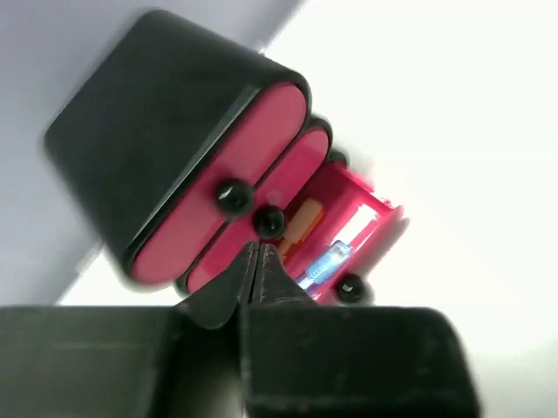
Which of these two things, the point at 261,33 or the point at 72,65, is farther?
the point at 261,33

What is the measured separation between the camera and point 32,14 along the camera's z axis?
33.0 cm

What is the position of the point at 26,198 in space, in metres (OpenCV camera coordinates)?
(-0.311, -0.017, 0.428)

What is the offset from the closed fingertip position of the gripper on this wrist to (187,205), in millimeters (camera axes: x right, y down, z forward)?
(-51, -22, 79)

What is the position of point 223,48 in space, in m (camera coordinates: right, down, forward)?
(-0.036, -0.120, 0.249)

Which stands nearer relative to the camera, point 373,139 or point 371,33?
point 373,139

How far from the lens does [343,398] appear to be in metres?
0.029

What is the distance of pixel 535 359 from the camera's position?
9.98 inches

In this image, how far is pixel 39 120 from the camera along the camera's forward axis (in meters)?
0.387

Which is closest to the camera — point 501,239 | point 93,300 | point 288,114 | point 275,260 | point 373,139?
point 275,260

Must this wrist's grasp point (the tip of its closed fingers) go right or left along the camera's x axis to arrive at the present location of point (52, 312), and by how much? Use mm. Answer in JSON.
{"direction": "left", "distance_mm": 17}

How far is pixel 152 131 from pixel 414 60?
297 millimetres

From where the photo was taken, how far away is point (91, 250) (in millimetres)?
523

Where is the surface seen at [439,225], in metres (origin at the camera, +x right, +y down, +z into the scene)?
(0.154, 0.012, 0.312)

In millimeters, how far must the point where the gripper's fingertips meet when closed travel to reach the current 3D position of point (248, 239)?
147

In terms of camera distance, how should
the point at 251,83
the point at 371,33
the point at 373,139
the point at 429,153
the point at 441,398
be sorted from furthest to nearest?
1. the point at 371,33
2. the point at 373,139
3. the point at 429,153
4. the point at 251,83
5. the point at 441,398

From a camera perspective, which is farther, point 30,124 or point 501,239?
point 30,124

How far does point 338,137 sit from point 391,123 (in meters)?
0.059

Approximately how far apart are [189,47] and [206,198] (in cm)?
12.6

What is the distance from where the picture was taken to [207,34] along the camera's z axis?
0.271 metres

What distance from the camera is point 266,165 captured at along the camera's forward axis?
0.260 metres

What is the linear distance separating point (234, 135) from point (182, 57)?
3.71 inches

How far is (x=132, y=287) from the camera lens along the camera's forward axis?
0.797 feet

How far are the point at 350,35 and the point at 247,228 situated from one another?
30.1cm

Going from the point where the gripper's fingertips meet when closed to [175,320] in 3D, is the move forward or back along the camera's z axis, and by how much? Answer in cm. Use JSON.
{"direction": "back", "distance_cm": 11.0}

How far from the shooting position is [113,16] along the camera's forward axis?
0.375m
